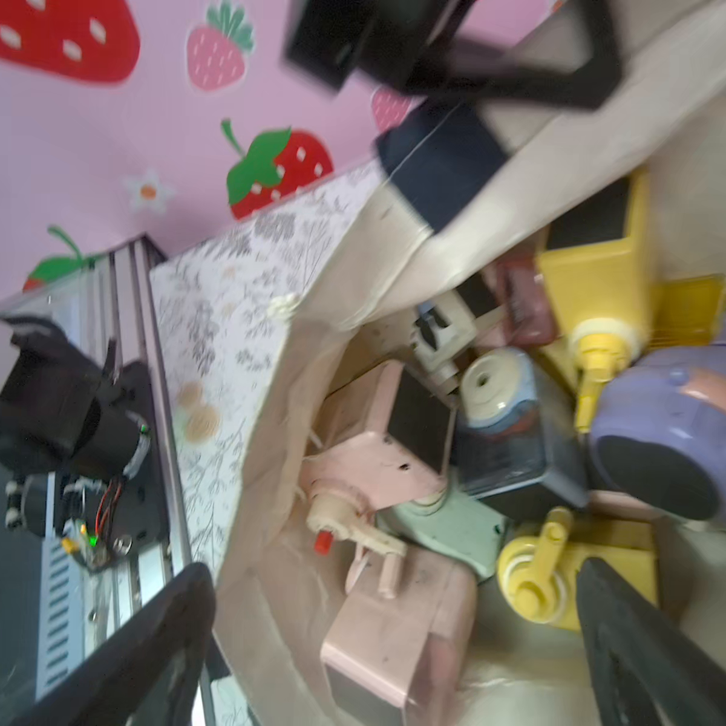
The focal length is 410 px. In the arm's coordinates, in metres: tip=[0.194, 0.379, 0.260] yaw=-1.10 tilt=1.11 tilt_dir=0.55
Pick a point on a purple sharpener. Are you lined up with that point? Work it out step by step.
Purple sharpener: at (678, 434)
Spot straight below the gripper: (438, 638)
Error right in the picture ~ 0.115 m
Error up in the picture ~ 0.066 m
Picture right, in the arm's axes = (cos(yaw), sin(yaw)) = (cos(-1.10), sin(-1.10)) = (0.454, -0.891)
Picture up, in the arm's axes = (-sin(yaw), cos(yaw)) = (0.891, 0.454)
Move = error right * picture right + error up * picture up = 0.115 * (0.454, -0.891) + 0.066 * (0.891, 0.454) = (0.111, -0.073) m
New position = tip + move = (0.194, 0.379) + (0.111, -0.073) = (0.305, 0.306) m
Distance to move = sqrt(0.111**2 + (-0.073)**2) = 0.133 m
Lined up (within 0.02 m)? 0.133 >= 0.02, so no
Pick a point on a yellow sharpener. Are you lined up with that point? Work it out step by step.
Yellow sharpener: at (554, 578)
Spot straight below the gripper: (438, 638)
Error right in the picture ~ 0.065 m
Error up in the picture ~ 0.026 m
Picture right, in the arm's axes = (cos(yaw), sin(yaw)) = (cos(-1.10), sin(-1.10)) = (0.454, -0.891)
Picture up, in the arm's axes = (-sin(yaw), cos(yaw)) = (0.891, 0.454)
Move = error right * picture right + error up * picture up = 0.065 * (0.454, -0.891) + 0.026 * (0.891, 0.454) = (0.053, -0.046) m
New position = tip + move = (0.194, 0.379) + (0.053, -0.046) = (0.247, 0.333) m
Distance to move = sqrt(0.053**2 + (-0.046)**2) = 0.070 m
Lined up (within 0.02 m)? 0.070 >= 0.02, so no
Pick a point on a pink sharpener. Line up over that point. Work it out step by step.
Pink sharpener: at (376, 434)
Spot straight below the gripper: (438, 638)
Error right in the picture ~ -0.020 m
Error up in the picture ~ 0.073 m
Picture right, in the arm's axes = (cos(yaw), sin(yaw)) = (cos(-1.10), sin(-1.10)) = (0.454, -0.891)
Picture up, in the arm's axes = (-sin(yaw), cos(yaw)) = (0.891, 0.454)
Move = error right * picture right + error up * picture up = -0.020 * (0.454, -0.891) + 0.073 * (0.891, 0.454) = (0.056, 0.051) m
New position = tip + move = (0.194, 0.379) + (0.056, 0.051) = (0.250, 0.430) m
Distance to move = sqrt(0.056**2 + 0.051**2) = 0.076 m
Lined up before moving (within 0.02 m)? 0.076 >= 0.02, so no
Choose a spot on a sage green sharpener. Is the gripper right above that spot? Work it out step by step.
Sage green sharpener: at (447, 532)
Spot straight below the gripper: (438, 638)
Error right in the picture ~ 0.007 m
Error up in the picture ~ 0.054 m
Picture right, in the arm's axes = (cos(yaw), sin(yaw)) = (cos(-1.10), sin(-1.10)) = (0.454, -0.891)
Picture up, in the arm's axes = (-sin(yaw), cos(yaw)) = (0.891, 0.454)
Move = error right * picture right + error up * picture up = 0.007 * (0.454, -0.891) + 0.054 * (0.891, 0.454) = (0.051, 0.018) m
New position = tip + move = (0.194, 0.379) + (0.051, 0.018) = (0.245, 0.397) m
Distance to move = sqrt(0.051**2 + 0.018**2) = 0.054 m
Lined up (within 0.02 m)? 0.054 >= 0.02, so no
